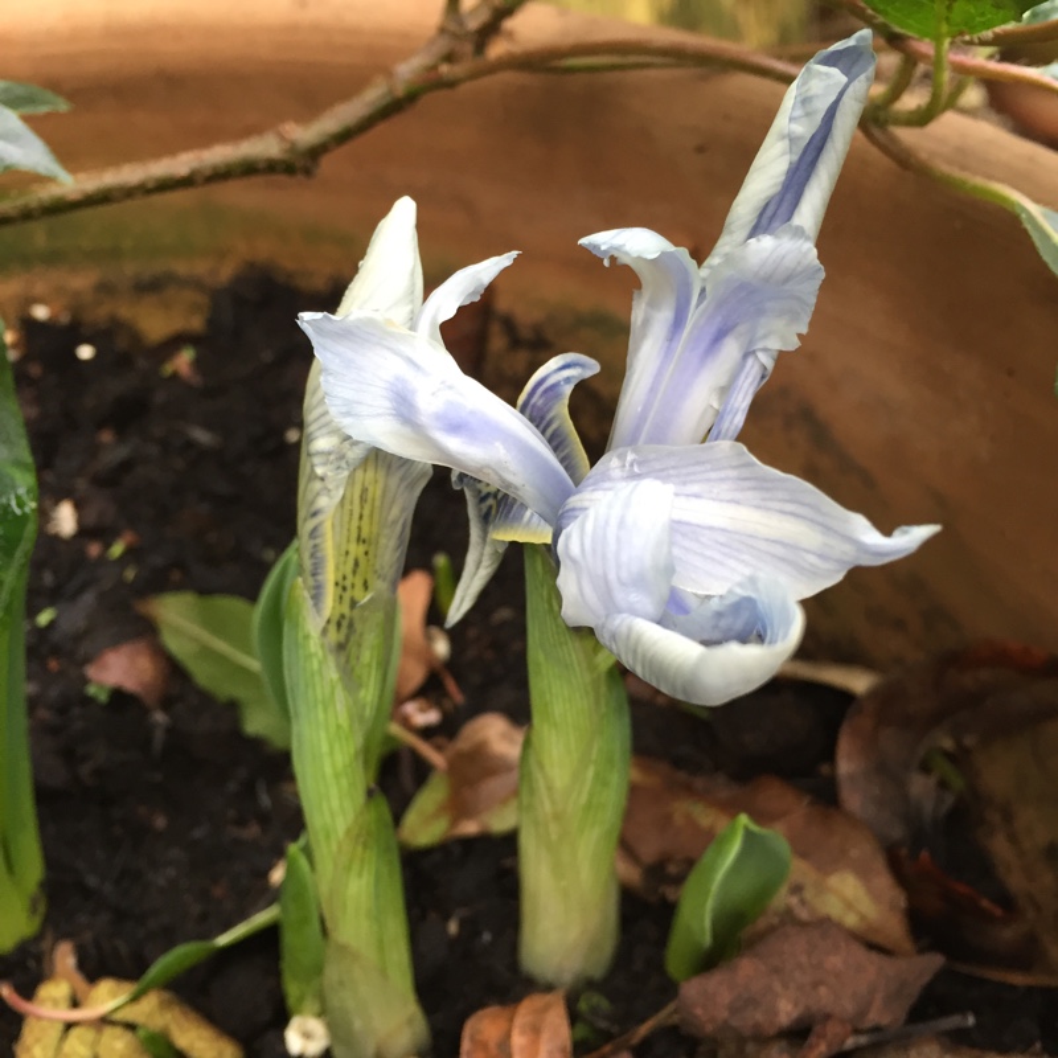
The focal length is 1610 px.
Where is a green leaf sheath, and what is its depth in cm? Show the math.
Pixel: (570, 791)
Opposite edges: (538, 545), (574, 981)
Apparent span = √((574 − 538)² + (981 − 545)²) = 437 px
True span ≈ 4.9 cm
Distance = focal length × true span ÷ apparent span = 1610 × 4.9 ÷ 437 = 18.1 cm
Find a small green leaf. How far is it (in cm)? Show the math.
Pixel: (274, 626)
Opposite edges: (287, 722), (291, 542)
Apparent span = √((291 − 287)² + (722 − 542)²) = 180 px
True span ≈ 2.1 cm
Distance = focal length × true span ÷ apparent span = 1610 × 2.1 ÷ 180 = 18.8 cm
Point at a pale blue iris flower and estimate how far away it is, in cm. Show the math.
Pixel: (687, 385)
Opposite edges: (565, 618), (866, 36)
Apparent span = √((866 − 565)² + (618 − 36)²) = 655 px
True span ≈ 5.9 cm
Distance = focal length × true span ÷ apparent span = 1610 × 5.9 ÷ 655 = 14.5 cm
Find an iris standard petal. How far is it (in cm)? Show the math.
Pixel: (747, 520)
Opposite edges: (586, 478), (911, 552)
Apparent span = √((911 − 586)² + (552 − 478)²) = 333 px
True span ≈ 3.0 cm
Distance = focal length × true span ÷ apparent span = 1610 × 3.0 ÷ 333 = 14.5 cm
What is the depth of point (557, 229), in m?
0.24
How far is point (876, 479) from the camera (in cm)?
21.7
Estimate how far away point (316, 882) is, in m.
0.18
